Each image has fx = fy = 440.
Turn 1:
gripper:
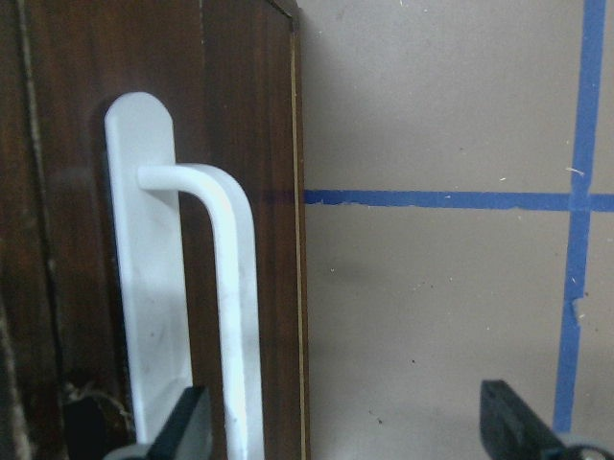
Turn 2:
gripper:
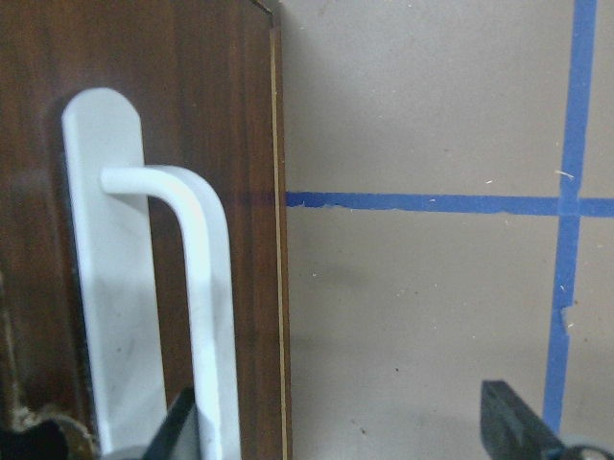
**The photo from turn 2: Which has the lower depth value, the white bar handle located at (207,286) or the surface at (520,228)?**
white bar handle located at (207,286)

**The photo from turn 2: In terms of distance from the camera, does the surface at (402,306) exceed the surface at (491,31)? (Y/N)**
Y

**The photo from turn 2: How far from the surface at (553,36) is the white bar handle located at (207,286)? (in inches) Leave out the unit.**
8.4

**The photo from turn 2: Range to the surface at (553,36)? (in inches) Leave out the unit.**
8.8

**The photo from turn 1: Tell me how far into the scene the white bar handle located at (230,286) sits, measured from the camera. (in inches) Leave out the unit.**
5.2

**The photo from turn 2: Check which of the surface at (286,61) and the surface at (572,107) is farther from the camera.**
surface at (286,61)

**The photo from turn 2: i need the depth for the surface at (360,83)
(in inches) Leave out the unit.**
10.1

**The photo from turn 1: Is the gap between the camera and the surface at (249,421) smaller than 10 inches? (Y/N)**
Y

